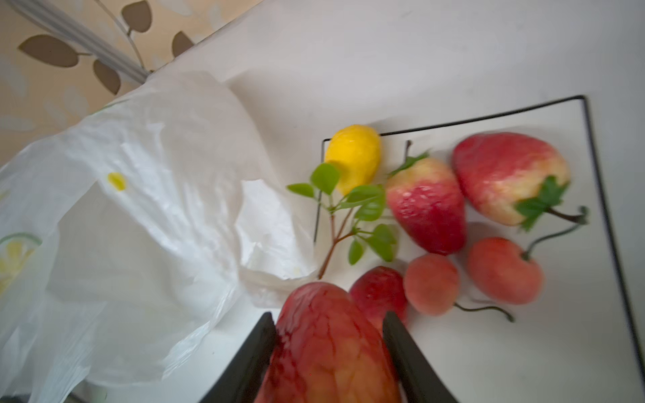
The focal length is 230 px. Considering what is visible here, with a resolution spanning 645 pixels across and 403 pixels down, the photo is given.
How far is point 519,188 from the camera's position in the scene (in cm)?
14.4

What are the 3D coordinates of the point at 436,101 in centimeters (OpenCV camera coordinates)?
(11.2, -9.2, 23.4)

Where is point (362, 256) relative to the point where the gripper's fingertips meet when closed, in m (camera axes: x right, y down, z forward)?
(0.034, 0.004, 0.123)

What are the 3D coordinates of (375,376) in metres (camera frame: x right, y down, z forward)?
(0.014, 0.051, 0.068)

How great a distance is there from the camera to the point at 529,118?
189mm

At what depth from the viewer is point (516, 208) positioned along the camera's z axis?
5.82 inches

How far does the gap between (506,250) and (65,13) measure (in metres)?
0.92

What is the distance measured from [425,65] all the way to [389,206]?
0.17 meters

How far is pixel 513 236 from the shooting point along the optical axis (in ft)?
0.56

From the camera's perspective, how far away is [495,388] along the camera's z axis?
151 millimetres

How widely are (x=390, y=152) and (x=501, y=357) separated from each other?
0.576 ft

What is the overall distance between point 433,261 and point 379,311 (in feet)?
0.17

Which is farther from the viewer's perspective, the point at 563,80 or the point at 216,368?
the point at 216,368

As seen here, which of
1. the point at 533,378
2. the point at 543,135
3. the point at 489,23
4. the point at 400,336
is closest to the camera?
the point at 400,336

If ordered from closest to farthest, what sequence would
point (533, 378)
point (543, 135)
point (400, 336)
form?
point (400, 336), point (533, 378), point (543, 135)

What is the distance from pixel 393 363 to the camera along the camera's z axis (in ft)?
0.26

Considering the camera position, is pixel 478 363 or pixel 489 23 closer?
pixel 478 363

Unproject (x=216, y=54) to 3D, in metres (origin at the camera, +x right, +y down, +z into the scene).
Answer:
(-0.246, -0.294, 0.498)

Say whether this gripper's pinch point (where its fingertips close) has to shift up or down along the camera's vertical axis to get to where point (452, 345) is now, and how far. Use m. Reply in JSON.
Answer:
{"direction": "down", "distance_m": 0.054}

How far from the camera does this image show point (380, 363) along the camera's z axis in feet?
0.24

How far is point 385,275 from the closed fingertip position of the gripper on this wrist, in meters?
0.10

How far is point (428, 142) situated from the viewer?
8.64 inches

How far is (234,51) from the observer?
461 millimetres

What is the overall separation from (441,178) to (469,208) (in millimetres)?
48

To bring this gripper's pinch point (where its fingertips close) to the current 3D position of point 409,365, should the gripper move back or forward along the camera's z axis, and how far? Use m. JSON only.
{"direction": "back", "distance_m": 0.027}

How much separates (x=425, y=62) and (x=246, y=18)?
0.43 m
